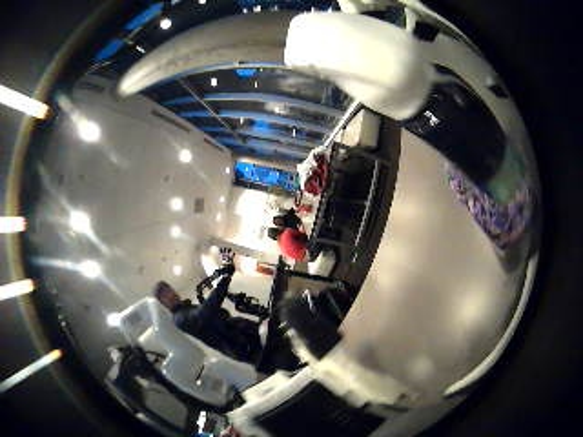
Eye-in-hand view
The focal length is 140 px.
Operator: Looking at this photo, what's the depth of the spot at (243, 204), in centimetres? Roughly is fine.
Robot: around 664 cm
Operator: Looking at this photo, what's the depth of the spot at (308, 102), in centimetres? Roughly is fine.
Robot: around 228 cm
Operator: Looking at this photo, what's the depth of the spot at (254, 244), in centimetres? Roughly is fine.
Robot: around 651 cm
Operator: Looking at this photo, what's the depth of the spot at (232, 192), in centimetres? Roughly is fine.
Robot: around 672 cm
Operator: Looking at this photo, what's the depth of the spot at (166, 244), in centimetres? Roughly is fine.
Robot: around 324 cm
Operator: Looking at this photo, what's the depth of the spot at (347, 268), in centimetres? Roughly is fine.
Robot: around 148 cm
